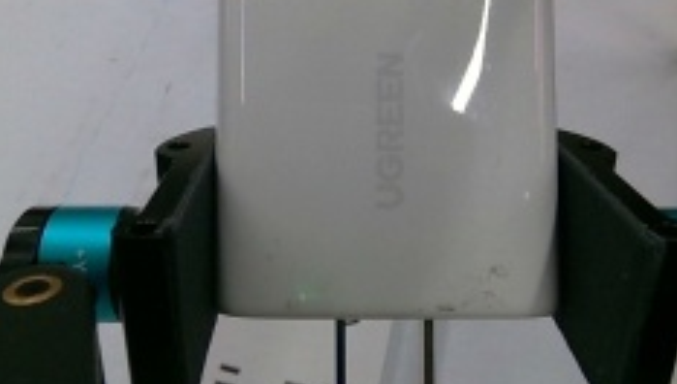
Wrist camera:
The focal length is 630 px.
What's the depth to the spot at pixel x=396, y=129, in mm?
Answer: 95
What is the distance between the camera and the white wall charger @ x=384, y=161, in mm?
Answer: 95
am i right that the spot at pixel x=507, y=176 is further from camera than the spot at pixel x=602, y=91
Answer: no
For the spot at pixel x=562, y=289 and the spot at pixel x=181, y=216, which is farther from the camera?
Answer: spot at pixel x=562, y=289
Could you check if the spot at pixel x=149, y=359 is closer to the camera than 200 mm?
Answer: yes
